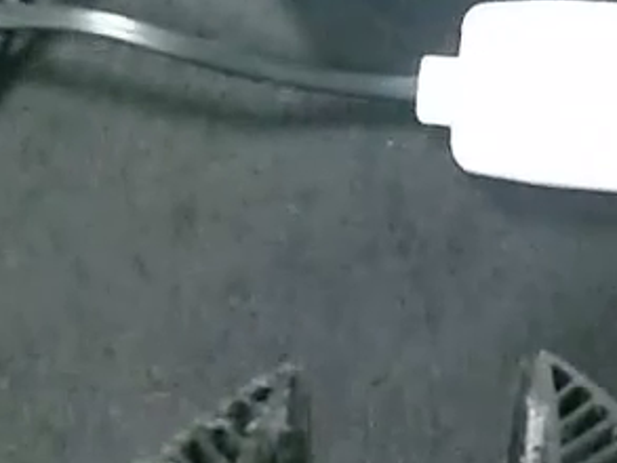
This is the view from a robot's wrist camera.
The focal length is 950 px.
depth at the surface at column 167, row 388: 18.8 centimetres.
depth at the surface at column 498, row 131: 17.1 centimetres.
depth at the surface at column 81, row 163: 19.8 centimetres.
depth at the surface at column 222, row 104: 19.5 centimetres.
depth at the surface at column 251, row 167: 19.2 centimetres.
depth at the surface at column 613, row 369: 17.3 centimetres.
